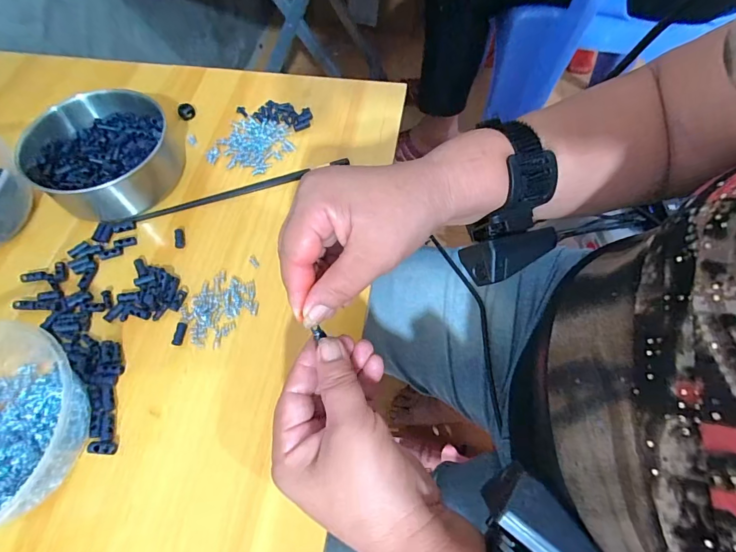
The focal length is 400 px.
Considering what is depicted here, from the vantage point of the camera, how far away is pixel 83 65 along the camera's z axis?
0.47m

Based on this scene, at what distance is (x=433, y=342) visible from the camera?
403mm

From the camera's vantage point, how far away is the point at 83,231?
1.199 ft

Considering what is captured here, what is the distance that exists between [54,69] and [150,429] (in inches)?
17.00

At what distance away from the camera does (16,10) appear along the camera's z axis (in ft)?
1.66

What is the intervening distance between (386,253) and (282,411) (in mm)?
107

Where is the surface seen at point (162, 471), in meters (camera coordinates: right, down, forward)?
(-0.144, 0.136, 0.276)

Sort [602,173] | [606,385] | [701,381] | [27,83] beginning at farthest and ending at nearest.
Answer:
[27,83] > [602,173] > [606,385] > [701,381]

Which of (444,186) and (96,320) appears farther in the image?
(96,320)

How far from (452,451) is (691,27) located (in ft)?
2.64

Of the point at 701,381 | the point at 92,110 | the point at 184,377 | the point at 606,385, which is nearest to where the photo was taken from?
the point at 701,381

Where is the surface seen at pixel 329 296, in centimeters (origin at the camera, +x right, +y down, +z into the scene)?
(-2.2, 1.2, 22.4)

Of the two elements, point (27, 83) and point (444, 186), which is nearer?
point (444, 186)

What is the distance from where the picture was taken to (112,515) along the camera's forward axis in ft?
0.87

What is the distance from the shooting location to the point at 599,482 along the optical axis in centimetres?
20.3

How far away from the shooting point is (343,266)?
0.713 feet

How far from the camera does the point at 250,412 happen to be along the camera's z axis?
292 mm

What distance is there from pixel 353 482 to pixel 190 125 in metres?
0.41

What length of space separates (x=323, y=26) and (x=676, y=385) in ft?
3.96

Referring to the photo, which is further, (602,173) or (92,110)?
(92,110)

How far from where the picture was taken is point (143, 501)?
26.9 centimetres

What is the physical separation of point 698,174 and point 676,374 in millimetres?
145

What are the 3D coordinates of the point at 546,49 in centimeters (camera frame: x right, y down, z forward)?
(29.5, -37.6, 65.5)
